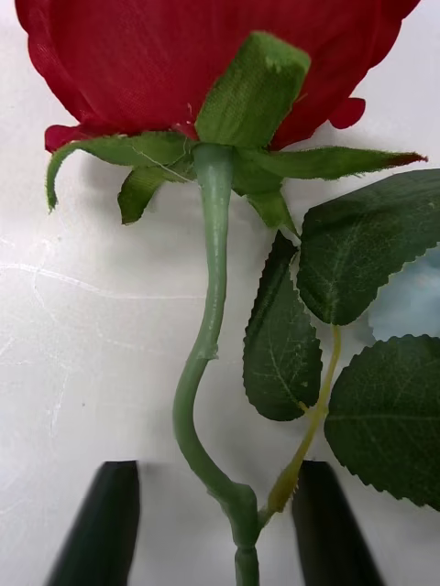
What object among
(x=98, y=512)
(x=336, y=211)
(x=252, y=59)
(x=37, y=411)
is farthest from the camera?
(x=37, y=411)

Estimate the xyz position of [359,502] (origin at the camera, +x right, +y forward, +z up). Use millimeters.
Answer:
(46, 116, -69)

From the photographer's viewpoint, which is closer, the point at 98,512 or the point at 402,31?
the point at 98,512

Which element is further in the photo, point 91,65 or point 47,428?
point 47,428

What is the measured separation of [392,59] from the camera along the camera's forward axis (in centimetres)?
11.8

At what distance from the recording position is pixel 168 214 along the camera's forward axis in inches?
4.58

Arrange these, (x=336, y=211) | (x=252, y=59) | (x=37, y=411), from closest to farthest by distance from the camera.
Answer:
(x=252, y=59) → (x=336, y=211) → (x=37, y=411)

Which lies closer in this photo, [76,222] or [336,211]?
[336,211]

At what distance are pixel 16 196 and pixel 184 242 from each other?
56 mm

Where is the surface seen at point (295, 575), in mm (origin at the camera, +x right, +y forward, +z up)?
(25, 116, -92)

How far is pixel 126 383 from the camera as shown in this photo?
0.379 ft

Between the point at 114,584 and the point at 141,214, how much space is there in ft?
0.308

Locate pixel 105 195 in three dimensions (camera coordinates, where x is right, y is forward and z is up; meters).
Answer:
(-0.036, 0.116, 0.032)

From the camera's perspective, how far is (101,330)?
0.116 metres

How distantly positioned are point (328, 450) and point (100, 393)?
7.6cm

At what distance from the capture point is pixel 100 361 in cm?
11.5

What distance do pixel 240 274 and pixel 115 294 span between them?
4.1cm

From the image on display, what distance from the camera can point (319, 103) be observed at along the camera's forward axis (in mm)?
69

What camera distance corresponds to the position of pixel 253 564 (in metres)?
0.092

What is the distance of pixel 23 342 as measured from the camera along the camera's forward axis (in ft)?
0.377

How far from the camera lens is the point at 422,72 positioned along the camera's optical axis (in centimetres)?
11.9
